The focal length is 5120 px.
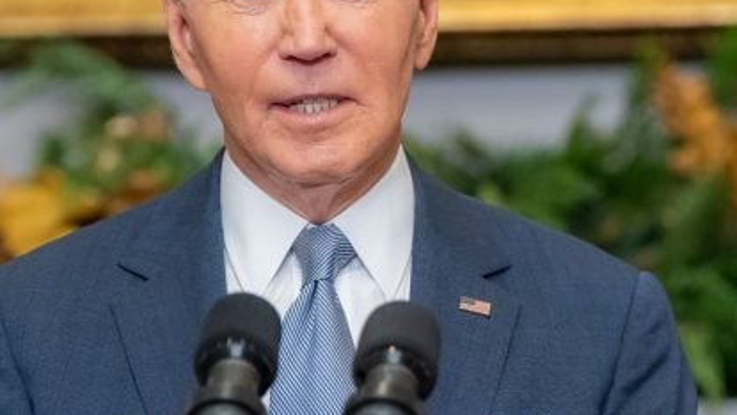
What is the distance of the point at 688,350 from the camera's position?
31.6 feet

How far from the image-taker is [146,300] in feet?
18.2

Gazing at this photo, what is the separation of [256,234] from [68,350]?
0.26 meters

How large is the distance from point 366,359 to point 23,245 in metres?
5.91

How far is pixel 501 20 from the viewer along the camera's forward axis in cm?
1102

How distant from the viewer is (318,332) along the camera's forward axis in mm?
5395

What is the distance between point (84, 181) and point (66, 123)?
27.7 inches

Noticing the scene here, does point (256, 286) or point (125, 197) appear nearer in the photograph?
point (256, 286)

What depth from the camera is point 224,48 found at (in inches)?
211

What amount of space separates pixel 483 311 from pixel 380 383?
147 centimetres

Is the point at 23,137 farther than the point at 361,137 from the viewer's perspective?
Yes

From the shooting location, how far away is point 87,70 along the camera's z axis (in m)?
11.0

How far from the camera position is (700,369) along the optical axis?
9.60m

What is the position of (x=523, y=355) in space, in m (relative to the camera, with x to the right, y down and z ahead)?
(0.17, 0.16, 5.47)

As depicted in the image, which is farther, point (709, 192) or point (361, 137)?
point (709, 192)

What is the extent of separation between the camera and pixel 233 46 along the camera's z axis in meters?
5.34

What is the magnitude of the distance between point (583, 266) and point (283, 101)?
52 centimetres

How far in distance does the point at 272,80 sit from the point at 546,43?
5758mm

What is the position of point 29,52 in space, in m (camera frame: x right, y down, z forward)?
(-0.73, -0.34, 11.09)

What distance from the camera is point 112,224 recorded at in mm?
5813

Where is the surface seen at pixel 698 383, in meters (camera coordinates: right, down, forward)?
(0.62, 0.33, 9.66)
